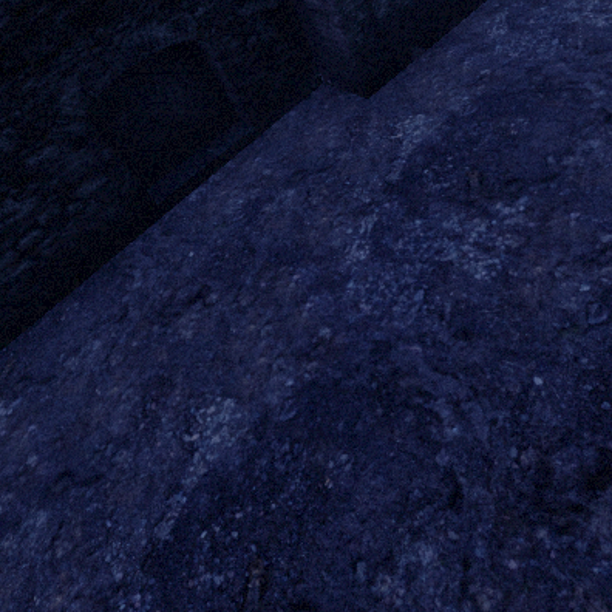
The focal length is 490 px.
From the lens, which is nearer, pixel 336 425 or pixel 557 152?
pixel 336 425

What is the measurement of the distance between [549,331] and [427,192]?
1645mm

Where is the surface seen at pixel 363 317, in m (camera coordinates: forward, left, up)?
(3.80, -0.45, -0.07)

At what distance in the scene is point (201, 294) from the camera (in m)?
4.59

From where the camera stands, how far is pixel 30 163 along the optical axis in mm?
4382

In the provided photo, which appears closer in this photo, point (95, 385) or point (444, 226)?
point (444, 226)

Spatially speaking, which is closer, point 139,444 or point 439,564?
point 439,564

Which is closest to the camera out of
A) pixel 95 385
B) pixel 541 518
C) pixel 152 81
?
pixel 541 518

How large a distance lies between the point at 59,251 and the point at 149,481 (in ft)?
8.37

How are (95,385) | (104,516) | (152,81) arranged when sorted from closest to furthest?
(104,516) → (95,385) → (152,81)

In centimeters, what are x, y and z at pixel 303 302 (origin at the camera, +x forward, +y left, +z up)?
(410, 1, 6)

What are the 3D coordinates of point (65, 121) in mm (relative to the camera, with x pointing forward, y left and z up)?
(4361, 2159, 1680)

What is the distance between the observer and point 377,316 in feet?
12.3

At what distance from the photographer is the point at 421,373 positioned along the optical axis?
11.2ft

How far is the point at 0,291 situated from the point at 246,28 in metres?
3.56

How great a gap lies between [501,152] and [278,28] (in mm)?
2814

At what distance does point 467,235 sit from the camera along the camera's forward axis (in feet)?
12.6

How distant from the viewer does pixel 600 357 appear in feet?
9.87

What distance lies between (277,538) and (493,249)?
2454 mm

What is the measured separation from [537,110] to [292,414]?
3.46m

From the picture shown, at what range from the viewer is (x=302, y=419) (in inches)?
140

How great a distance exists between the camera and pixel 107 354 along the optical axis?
462cm

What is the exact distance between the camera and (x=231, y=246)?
15.8 feet
